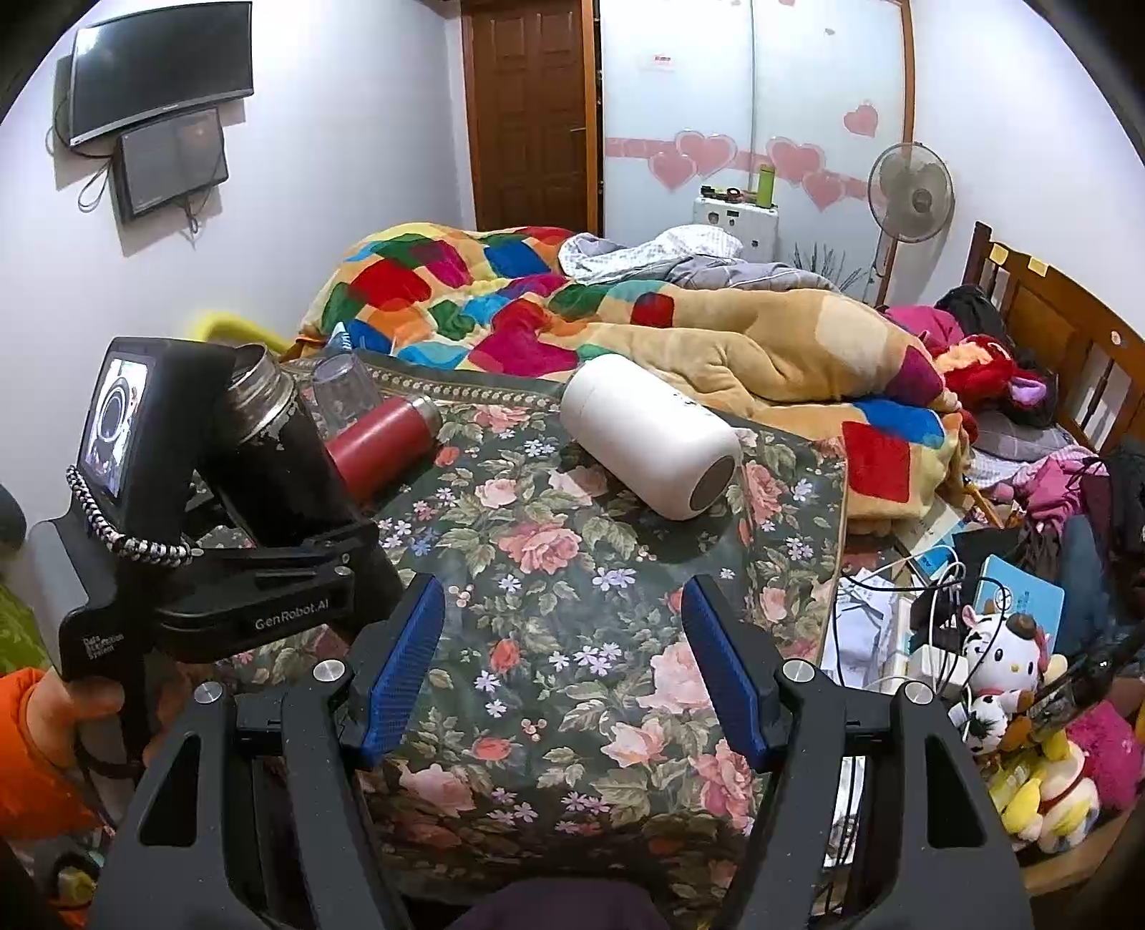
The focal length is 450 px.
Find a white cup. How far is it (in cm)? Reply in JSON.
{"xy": [652, 437], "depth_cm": 29.8}
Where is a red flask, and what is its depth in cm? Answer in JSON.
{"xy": [380, 448], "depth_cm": 35.2}
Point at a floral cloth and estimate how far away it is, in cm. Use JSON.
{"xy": [573, 573], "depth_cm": 30.9}
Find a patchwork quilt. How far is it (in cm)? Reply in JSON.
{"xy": [609, 322], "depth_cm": 78.4}
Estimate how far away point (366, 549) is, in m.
0.219
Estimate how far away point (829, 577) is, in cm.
33.9
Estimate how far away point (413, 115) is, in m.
1.760
